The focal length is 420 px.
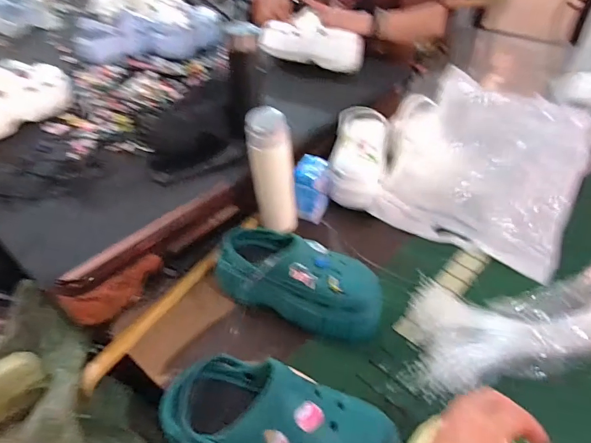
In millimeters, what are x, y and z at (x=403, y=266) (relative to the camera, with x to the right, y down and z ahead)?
(209, 86, 799)

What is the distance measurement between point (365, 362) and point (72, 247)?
55.4 centimetres

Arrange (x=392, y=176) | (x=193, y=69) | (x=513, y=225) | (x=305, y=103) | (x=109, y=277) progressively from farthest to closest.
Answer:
(x=305, y=103), (x=193, y=69), (x=392, y=176), (x=513, y=225), (x=109, y=277)

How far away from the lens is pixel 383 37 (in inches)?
41.36

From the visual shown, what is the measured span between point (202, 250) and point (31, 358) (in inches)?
12.56

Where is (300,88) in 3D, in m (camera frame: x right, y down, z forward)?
(0.014, -0.370, 1.145)

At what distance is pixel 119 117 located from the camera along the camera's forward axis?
2.837 ft

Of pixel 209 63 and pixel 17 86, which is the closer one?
pixel 17 86

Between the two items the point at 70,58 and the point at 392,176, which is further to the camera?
the point at 70,58

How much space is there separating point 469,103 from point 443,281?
0.391m

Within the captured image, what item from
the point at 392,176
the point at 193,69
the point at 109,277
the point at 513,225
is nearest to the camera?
the point at 109,277

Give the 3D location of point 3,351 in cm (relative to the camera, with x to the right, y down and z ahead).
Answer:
(-47.7, 21.2, 69.8)

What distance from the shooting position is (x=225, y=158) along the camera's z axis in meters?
0.761

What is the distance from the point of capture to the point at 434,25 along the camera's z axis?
1087 millimetres

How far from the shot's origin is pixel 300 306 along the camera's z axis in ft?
1.912

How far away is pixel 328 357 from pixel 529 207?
42.5 cm

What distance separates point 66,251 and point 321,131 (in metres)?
0.535

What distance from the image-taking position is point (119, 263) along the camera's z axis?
25.25 inches

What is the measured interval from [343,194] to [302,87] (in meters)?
0.463

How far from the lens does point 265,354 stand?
0.633m

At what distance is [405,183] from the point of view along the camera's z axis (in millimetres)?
792

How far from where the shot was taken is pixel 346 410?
43.7cm

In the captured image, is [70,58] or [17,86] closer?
[17,86]
